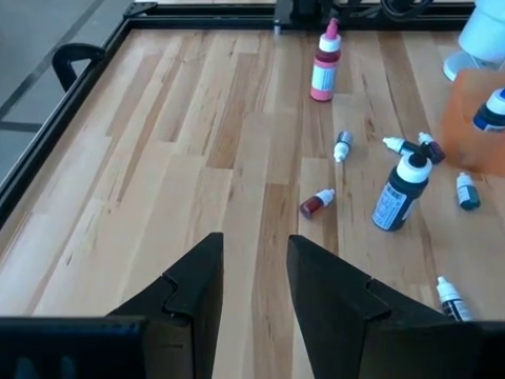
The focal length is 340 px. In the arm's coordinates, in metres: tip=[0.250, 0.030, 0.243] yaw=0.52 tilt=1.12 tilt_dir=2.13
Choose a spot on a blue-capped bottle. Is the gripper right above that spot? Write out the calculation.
Blue-capped bottle: at (496, 115)
Going straight down, the gripper lands: below the image
Gap right in the image ≈ 0.263 m
Gap up in the image ≈ 0.250 m
Image right, in the arm's axes = (cos(yaw), sin(yaw)) = (cos(0.52), sin(0.52)) = (0.868, 0.497)
Image up, in the arm's axes = (-sin(yaw), cos(yaw)) = (-0.497, 0.868)
Move = gap right · image right + gap up · image up = 0.263 · (0.868, 0.497) + 0.250 · (-0.497, 0.868) = (0.104, 0.348) m
Goal = tip + move = (0.250, 0.030) + (0.104, 0.348) = (0.354, 0.378) m
Length of the move = √(0.104² + 0.348²) = 0.363 m
Lined up (within 0.02 m)? 0.363 ≥ 0.02, so no
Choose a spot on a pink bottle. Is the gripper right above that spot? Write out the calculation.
Pink bottle: at (327, 57)
Going straight down, the gripper lands: below the image
Gap right in the image ≈ 0.111 m
Gap up in the image ≈ 0.395 m
Image right, in the arm's axes = (cos(yaw), sin(yaw)) = (cos(0.52), sin(0.52)) = (0.868, 0.497)
Image up, in the arm's axes = (-sin(yaw), cos(yaw)) = (-0.497, 0.868)
Move = gap right · image right + gap up · image up = 0.111 · (0.868, 0.497) + 0.395 · (-0.497, 0.868) = (-0.100, 0.398) m
Goal = tip + move = (0.250, 0.030) + (-0.100, 0.398) = (0.150, 0.428) m
Length of the move = √((-0.100)² + 0.398²) = 0.410 m
Lined up (within 0.02 m)? 0.410 ≥ 0.02, so no
